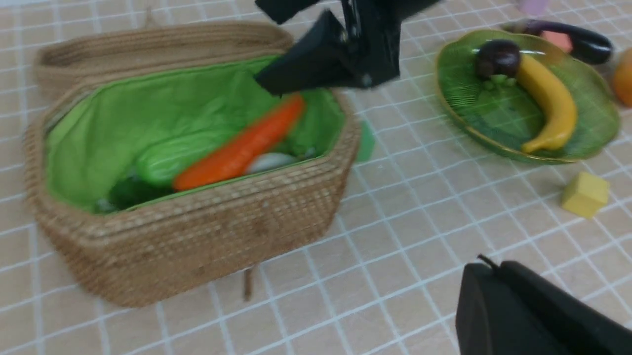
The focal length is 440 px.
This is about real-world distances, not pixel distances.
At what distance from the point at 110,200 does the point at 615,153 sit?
2.063 ft

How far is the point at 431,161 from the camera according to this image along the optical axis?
554 millimetres

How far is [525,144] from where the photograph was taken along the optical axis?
57.0cm

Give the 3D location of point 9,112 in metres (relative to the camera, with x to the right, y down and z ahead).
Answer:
(-0.361, -0.083, 0.522)

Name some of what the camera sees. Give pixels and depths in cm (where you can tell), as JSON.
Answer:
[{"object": "eggplant", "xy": [577, 39], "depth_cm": 68.0}, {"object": "mango", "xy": [623, 74]}, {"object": "white radish", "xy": [269, 161], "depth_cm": 44.0}]

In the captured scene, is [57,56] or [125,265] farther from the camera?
[57,56]

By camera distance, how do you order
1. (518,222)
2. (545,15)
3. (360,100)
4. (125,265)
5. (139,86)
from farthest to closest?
(545,15)
(360,100)
(518,222)
(139,86)
(125,265)

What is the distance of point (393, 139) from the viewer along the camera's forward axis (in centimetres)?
56.9

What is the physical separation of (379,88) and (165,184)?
33.1 cm

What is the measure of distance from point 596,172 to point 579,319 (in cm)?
58.2

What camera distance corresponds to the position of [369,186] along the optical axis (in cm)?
51.9

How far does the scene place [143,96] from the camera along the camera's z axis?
0.412 m

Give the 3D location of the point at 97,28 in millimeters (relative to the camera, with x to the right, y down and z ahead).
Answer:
(-309, -216, 626)

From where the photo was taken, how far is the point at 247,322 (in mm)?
407

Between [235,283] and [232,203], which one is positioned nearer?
[232,203]

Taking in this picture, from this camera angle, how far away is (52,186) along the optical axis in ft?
1.173

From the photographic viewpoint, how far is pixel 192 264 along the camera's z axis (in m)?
0.373

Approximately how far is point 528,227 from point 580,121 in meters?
0.185
